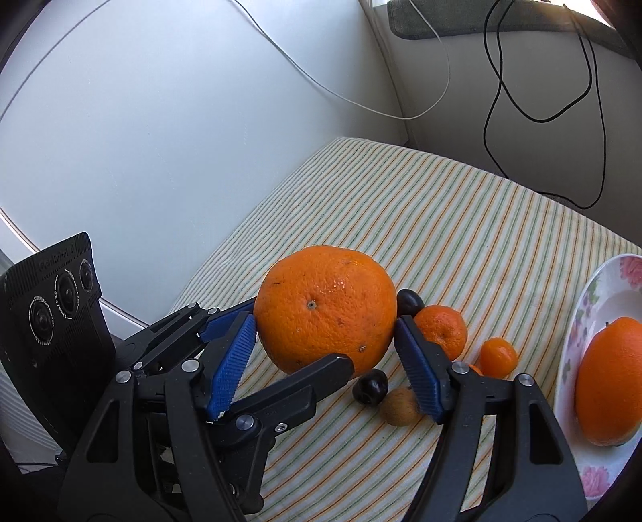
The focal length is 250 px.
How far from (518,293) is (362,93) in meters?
0.390

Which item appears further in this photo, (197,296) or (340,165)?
(340,165)

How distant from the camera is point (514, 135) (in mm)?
279

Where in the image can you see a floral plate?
(578, 321)

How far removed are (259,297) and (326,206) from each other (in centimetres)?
17.8

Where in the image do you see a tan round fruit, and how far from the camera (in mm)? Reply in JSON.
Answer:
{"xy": [400, 406], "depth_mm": 116}

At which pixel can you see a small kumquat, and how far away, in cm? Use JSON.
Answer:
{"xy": [498, 357], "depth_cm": 10.7}

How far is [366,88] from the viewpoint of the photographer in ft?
1.193

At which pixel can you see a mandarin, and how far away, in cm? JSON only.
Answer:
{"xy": [441, 330], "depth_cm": 12.2}

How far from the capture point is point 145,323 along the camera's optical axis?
287 millimetres

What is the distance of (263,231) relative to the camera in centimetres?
29.6

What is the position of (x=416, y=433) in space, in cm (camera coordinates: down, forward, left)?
(11.2, 11.5, -5.9)

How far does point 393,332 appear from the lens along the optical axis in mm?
111

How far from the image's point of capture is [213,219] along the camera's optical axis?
0.306 metres

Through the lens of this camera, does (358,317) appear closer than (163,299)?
Yes

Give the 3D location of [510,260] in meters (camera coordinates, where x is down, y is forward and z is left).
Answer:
(0.005, 0.149, -0.145)

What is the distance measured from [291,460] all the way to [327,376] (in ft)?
0.385

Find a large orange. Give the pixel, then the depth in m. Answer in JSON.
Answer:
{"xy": [326, 307], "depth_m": 0.099}

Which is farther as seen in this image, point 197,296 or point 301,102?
point 301,102

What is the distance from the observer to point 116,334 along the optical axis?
250mm

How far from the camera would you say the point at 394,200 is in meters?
0.235

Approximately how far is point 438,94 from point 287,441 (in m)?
0.519
